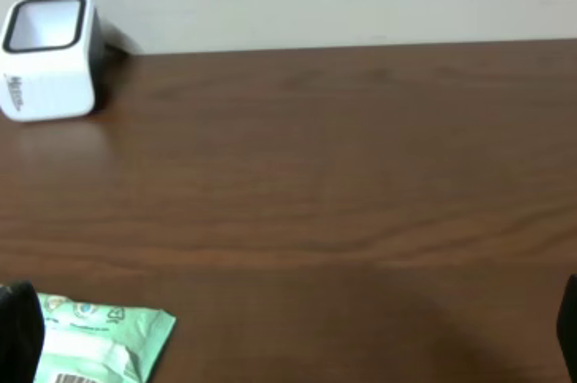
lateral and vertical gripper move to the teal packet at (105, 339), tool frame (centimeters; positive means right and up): [-9.4, -12.5]
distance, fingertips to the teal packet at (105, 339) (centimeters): 19.5
